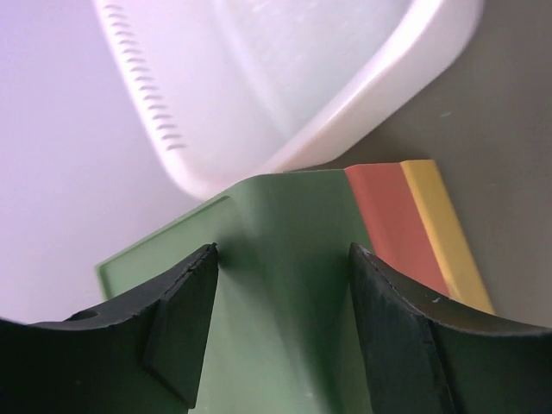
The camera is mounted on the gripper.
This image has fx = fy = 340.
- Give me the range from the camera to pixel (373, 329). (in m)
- The camera is separated from pixel (373, 329) by 0.107 meters.
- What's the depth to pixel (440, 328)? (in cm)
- The distance from the camera to pixel (440, 328) is 6.1 centimeters.
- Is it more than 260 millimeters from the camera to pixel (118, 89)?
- Yep
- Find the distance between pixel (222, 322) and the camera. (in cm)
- Pixel (222, 322) is at a depth of 15.4 centimeters.
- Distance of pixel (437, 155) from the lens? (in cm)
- From the lens, pixel (437, 155) is about 28.5 centimeters away.
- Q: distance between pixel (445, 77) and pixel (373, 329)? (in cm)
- Going straight from pixel (445, 77) to pixel (373, 329) covers 24.3 centimeters.
